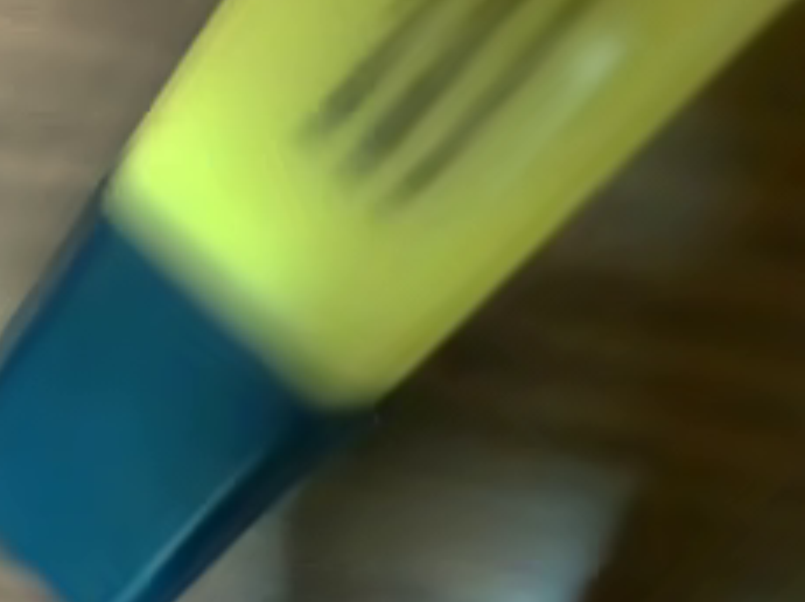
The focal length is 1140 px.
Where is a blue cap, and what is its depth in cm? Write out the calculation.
Position in the image: (131, 435)
Edge pixels: (2, 340), (240, 530)
Apparent size = √((240 − 2)² + (530 − 340)²) = 305 px
Actual size ≈ 2.3 cm
Depth = focal length × actual size ÷ apparent size = 1140 × 2.3 ÷ 305 = 8.6 cm
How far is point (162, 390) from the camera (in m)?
0.08
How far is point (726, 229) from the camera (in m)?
0.08
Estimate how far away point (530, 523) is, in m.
0.09
